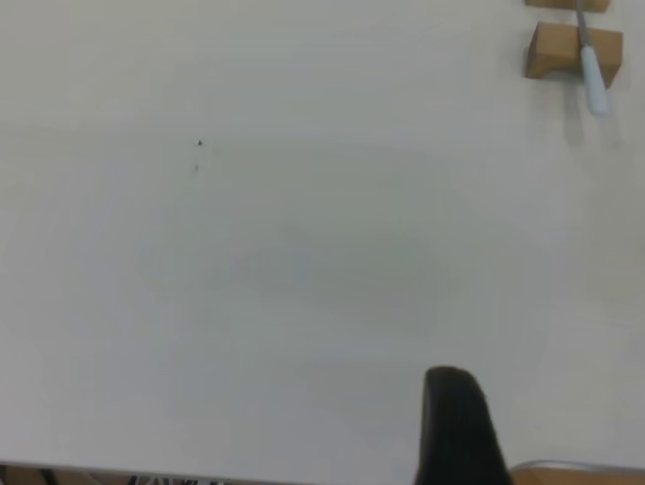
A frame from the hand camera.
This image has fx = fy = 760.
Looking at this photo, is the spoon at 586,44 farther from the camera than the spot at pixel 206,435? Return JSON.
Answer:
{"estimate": true}
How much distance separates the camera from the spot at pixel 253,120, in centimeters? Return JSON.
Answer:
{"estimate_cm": 58.9}
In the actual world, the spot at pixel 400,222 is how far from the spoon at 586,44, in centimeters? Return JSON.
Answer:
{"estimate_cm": 19.3}
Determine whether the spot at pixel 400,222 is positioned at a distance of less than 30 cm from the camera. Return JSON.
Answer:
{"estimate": false}
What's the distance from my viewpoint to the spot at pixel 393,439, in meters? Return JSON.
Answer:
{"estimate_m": 0.474}
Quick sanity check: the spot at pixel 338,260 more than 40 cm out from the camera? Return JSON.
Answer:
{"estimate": true}
